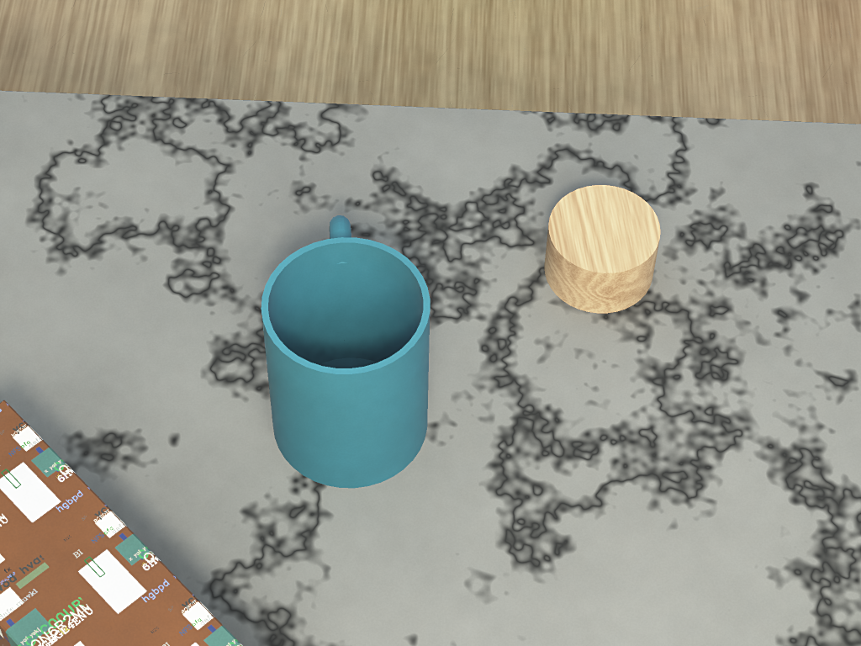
The z-distance from the camera to the mug at (347,327) is 91.6 centimetres.
Measured from the camera, the cylinder at (601,248) is 94.1 centimetres away.
The range from the camera to the surface at (469,317) is 95.7 centimetres.
From the lens, the surface at (31,328) is about 94.9 centimetres away.
From the camera's viewpoint, the closer of the surface at (728,137) and the surface at (418,563) is the surface at (418,563).
The segment joining the mug at (347,327) and the cylinder at (601,248) has a length of 13.2 centimetres.
Of the surface at (126,506) and the surface at (792,57), the more remote from the camera is the surface at (792,57).
Measured in 3D, the distance from the surface at (728,137) to the surface at (792,57) is 104.1 centimetres.
